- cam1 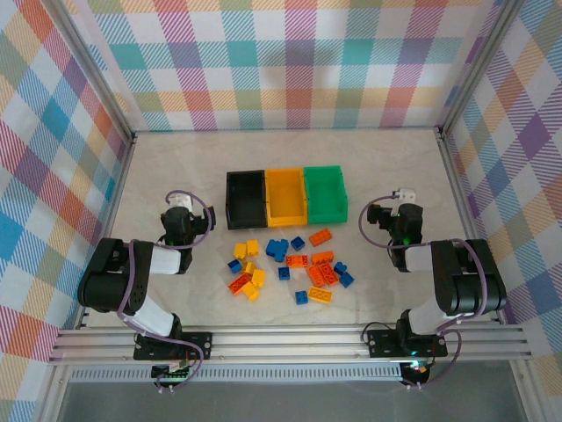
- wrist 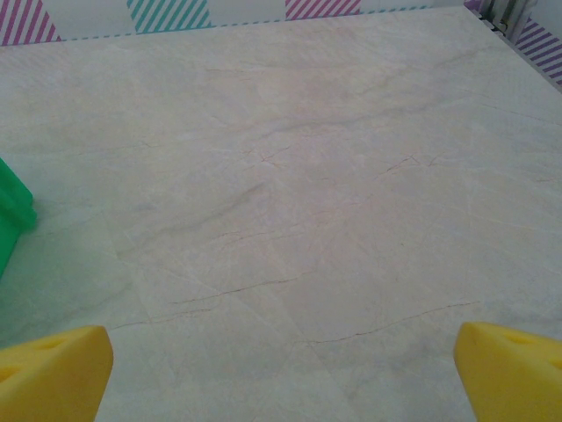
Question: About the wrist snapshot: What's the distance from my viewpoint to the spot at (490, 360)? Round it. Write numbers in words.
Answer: eight centimetres

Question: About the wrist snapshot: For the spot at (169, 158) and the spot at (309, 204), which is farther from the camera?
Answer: the spot at (169, 158)

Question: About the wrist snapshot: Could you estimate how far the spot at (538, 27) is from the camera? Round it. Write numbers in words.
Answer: thirty-seven centimetres

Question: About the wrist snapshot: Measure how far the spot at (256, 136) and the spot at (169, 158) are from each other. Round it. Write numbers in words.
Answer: six centimetres

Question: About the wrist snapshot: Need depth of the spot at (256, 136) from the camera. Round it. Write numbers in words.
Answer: twenty-five centimetres

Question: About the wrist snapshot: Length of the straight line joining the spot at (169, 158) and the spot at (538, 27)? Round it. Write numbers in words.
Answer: forty-one centimetres

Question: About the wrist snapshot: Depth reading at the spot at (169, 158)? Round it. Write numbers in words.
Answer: twenty-four centimetres

